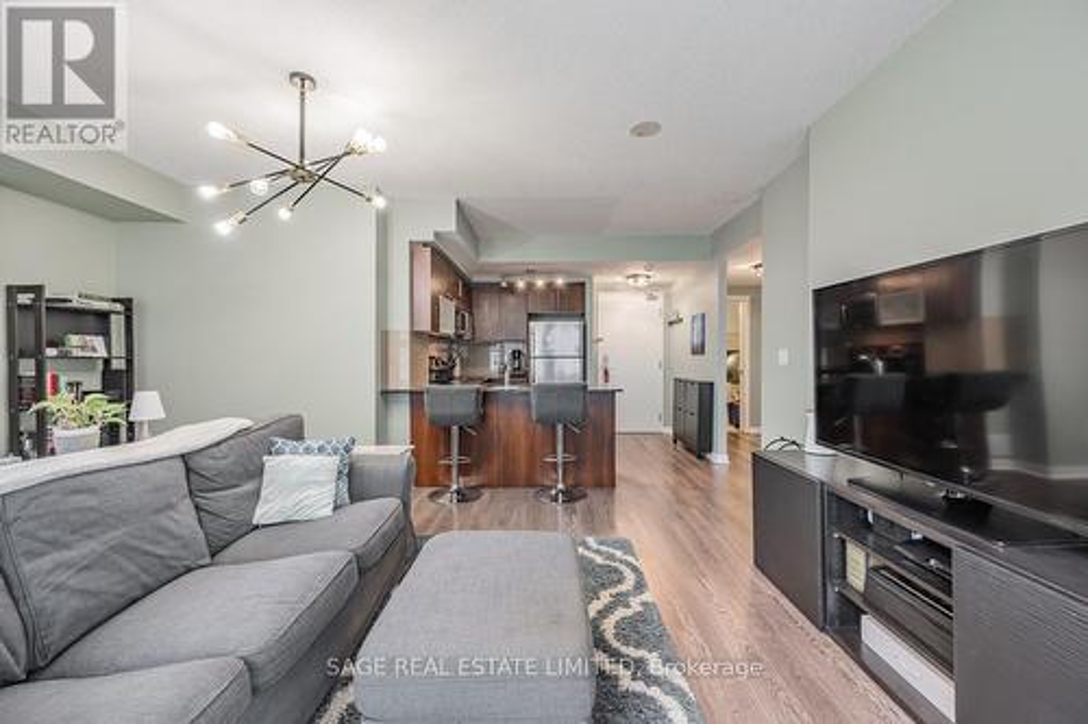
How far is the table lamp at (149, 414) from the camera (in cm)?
328.7
